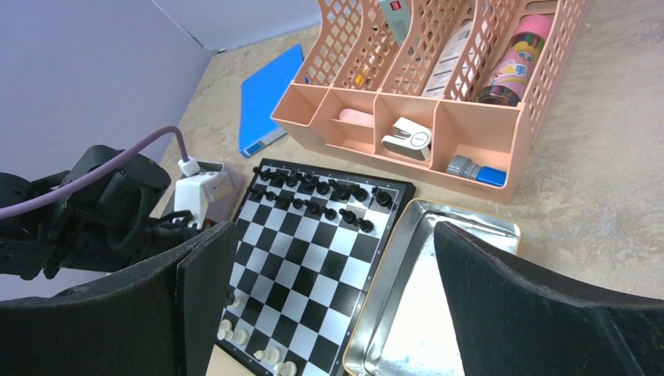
How far forward must the end effector still travel before its fingertips draw level with the white pawn at 270,356? Don't use digits.

two centimetres

How far forward must the end effector still travel before its fingertips draw level with the peach organizer at 362,74? Don't use digits.

thirty-nine centimetres

How far forward must the end effector still travel before its fingertips draw level with the chessboard at 316,215? Don't use digits.

nineteen centimetres

is the peach organizer at 362,74 on the gripper's right side
Yes or no?

yes

Is the shiny metal tray at 402,345 left or right of the robot hand?

right

Could you tell me how far to the left or right the chessboard at 316,215 is from the fingers? Don't use digits.

left by three centimetres

